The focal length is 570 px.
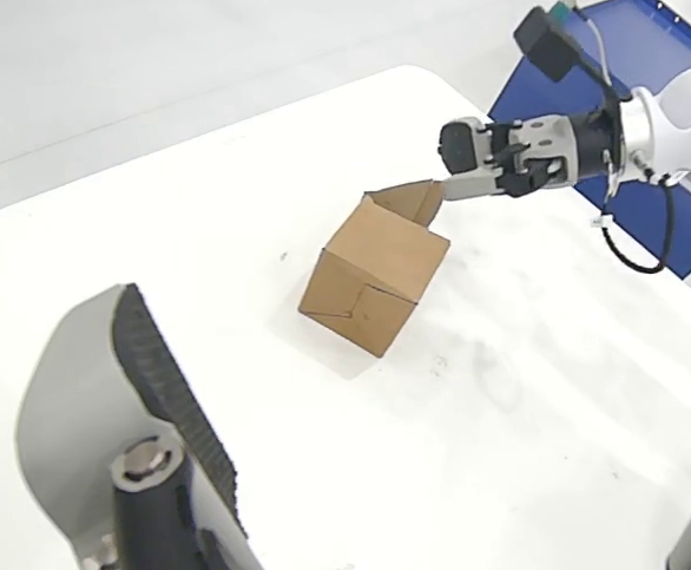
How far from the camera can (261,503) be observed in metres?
0.379

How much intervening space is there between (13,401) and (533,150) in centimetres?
41.0

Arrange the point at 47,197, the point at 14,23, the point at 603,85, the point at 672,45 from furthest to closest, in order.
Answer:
the point at 14,23 → the point at 672,45 → the point at 47,197 → the point at 603,85

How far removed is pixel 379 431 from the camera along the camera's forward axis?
0.437m

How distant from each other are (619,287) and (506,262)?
0.168 meters

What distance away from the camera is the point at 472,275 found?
58.0cm

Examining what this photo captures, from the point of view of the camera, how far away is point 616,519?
44.7 centimetres

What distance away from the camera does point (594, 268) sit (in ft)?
2.166

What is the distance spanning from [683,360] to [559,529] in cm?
31.0

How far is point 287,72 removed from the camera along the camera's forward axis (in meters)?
1.954

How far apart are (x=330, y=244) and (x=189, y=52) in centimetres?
163.2

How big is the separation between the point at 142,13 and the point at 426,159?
1.562 metres

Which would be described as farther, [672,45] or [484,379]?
[672,45]

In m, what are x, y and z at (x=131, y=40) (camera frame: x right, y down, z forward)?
(-0.615, -0.708, 1.784)

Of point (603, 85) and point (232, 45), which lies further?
point (232, 45)

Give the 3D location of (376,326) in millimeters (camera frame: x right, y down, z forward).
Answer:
(25, 33, 454)

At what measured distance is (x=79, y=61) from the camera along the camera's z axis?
5.443 ft

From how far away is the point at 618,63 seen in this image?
79.2 centimetres

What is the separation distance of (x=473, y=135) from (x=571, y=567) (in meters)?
0.370

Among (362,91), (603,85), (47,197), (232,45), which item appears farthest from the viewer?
(232,45)

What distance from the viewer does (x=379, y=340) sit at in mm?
464

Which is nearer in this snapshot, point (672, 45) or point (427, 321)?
point (427, 321)

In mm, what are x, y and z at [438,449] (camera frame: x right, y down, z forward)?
(73, 131, 442)
